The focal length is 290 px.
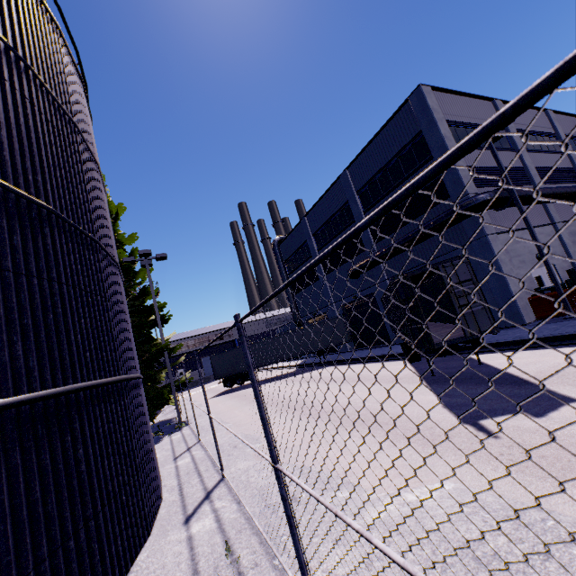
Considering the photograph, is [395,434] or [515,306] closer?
[395,434]

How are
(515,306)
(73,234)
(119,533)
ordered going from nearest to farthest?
(119,533) → (73,234) → (515,306)

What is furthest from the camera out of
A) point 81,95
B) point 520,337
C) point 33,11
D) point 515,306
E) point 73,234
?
point 515,306

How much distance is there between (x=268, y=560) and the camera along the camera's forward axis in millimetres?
3869

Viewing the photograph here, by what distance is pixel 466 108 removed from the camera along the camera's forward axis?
1938 centimetres

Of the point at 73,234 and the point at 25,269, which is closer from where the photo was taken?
the point at 25,269

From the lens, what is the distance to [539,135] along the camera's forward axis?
23.1 metres

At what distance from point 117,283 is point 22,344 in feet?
12.5

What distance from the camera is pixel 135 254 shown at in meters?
19.0

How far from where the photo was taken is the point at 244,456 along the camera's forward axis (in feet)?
26.9

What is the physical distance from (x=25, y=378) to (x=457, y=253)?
1969cm

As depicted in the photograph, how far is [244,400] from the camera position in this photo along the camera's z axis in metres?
18.6

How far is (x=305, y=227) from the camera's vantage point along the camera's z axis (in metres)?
31.6

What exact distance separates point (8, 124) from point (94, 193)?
2619 mm

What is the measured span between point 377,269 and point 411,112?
10.9 metres

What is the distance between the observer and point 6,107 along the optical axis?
4738 millimetres

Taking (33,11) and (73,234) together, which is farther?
(33,11)

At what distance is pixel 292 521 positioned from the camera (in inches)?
115

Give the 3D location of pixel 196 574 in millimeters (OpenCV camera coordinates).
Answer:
(-1270, 3985, 4004)

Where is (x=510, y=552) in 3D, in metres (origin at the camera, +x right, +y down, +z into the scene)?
(2.31, 2.73, 2.98)

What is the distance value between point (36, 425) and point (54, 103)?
6.57m

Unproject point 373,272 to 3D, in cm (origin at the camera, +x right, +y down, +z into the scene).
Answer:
(711, -132, 2408)

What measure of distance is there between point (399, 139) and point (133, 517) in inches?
895
